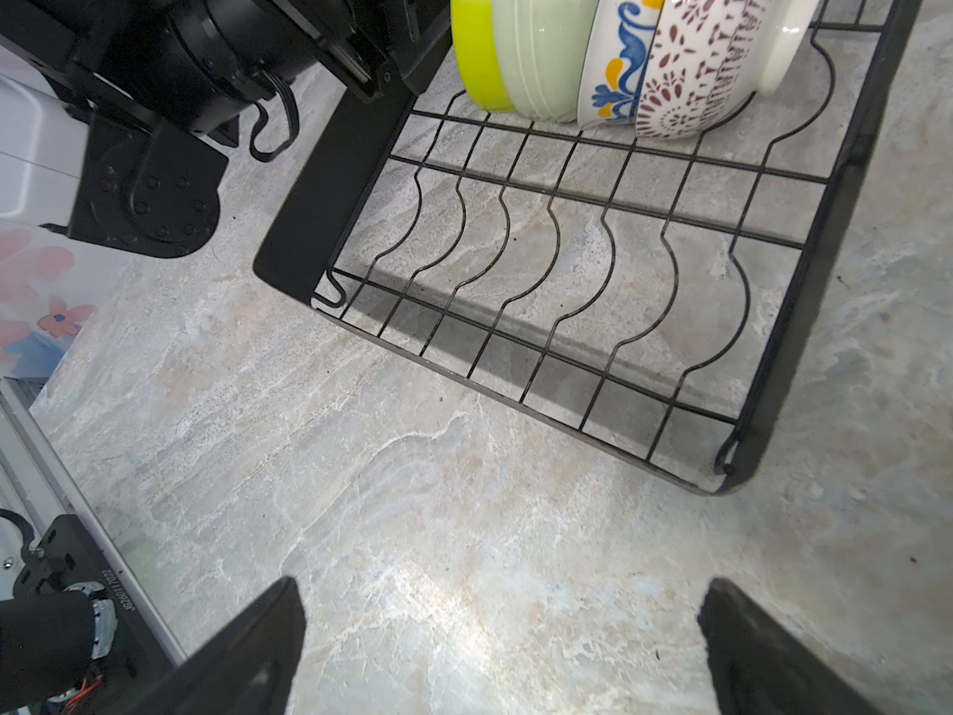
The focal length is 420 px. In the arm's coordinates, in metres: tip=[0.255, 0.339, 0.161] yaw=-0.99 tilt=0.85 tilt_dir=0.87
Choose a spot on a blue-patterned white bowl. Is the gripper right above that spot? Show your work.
Blue-patterned white bowl: at (628, 11)
Going straight down, the gripper lands at: (594, 557)
Offset right in the image ~ 0.042 m
Offset up in the image ~ 0.220 m
Image right, in the arm's axes = (cos(yaw), sin(yaw)) = (cos(-0.99), sin(-0.99)) = (0.549, -0.836)
Image up, in the arm's axes = (-sin(yaw), cos(yaw)) = (0.836, 0.549)
Move = offset right * image right + offset up * image up = 0.042 * (0.549, -0.836) + 0.220 * (0.836, 0.549) = (0.207, 0.086) m
Target = tip + move = (0.255, 0.339) + (0.207, 0.086) = (0.462, 0.425) m
Distance to move = sqrt(0.207**2 + 0.086**2) = 0.224 m
Lined up (within 0.02 m)? 0.224 >= 0.02, so no
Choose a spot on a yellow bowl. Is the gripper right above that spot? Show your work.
Yellow bowl: at (468, 43)
Going straight down, the gripper lands at: (594, 557)
Offset right in the image ~ -0.042 m
Offset up in the image ~ 0.251 m
Image right, in the arm's axes = (cos(yaw), sin(yaw)) = (cos(-0.99), sin(-0.99)) = (0.549, -0.836)
Image up, in the arm's axes = (-sin(yaw), cos(yaw)) = (0.836, 0.549)
Move = offset right * image right + offset up * image up = -0.042 * (0.549, -0.836) + 0.251 * (0.836, 0.549) = (0.187, 0.173) m
Target = tip + move = (0.255, 0.339) + (0.187, 0.173) = (0.442, 0.512) m
Distance to move = sqrt(0.187**2 + 0.173**2) = 0.255 m
Lined up (within 0.02 m)? 0.255 >= 0.02, so no
